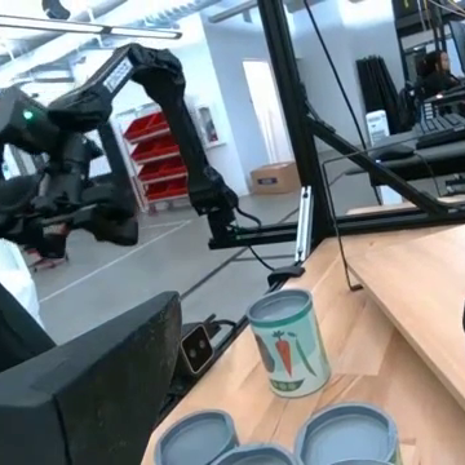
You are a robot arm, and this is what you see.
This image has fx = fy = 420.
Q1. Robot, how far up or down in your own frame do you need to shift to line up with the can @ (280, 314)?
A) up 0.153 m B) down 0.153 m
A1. B) down 0.153 m

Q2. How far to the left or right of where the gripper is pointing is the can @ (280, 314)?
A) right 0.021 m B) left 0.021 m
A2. B) left 0.021 m

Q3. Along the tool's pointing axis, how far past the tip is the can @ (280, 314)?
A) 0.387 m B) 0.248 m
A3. B) 0.248 m

